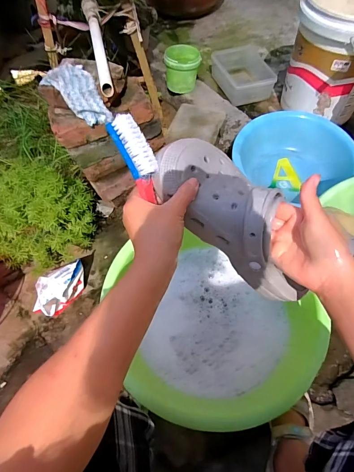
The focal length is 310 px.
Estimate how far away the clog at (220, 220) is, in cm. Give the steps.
Opposite edges: (155, 155), (306, 292)
True span: about 25.6 cm
Span in pixels = sqrt((306 - 155)^2 + (292 - 155)^2) = 204 px
Distance from the camera = focal length * true span / span in pixels = 310 * 25.6 / 204 = 38.9 cm
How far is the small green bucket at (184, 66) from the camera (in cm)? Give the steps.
Opposite edges: (182, 44), (182, 94)
True span: about 18.7 cm
Span in pixels = 94 - 44 = 50 px
Distance from the camera = focal length * true span / span in pixels = 310 * 18.7 / 50 = 115.9 cm
